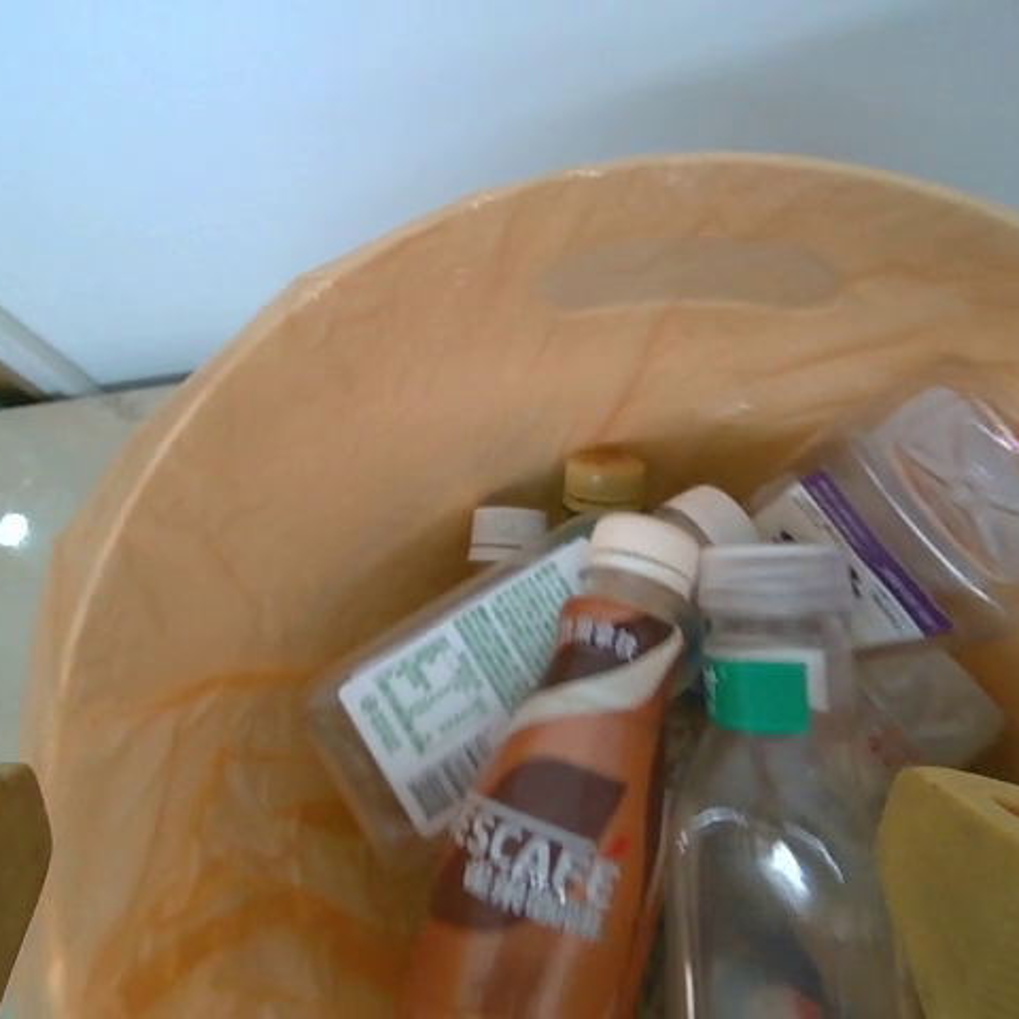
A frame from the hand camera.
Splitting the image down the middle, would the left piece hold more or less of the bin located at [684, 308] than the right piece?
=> less
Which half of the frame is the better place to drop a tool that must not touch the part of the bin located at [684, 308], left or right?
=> left
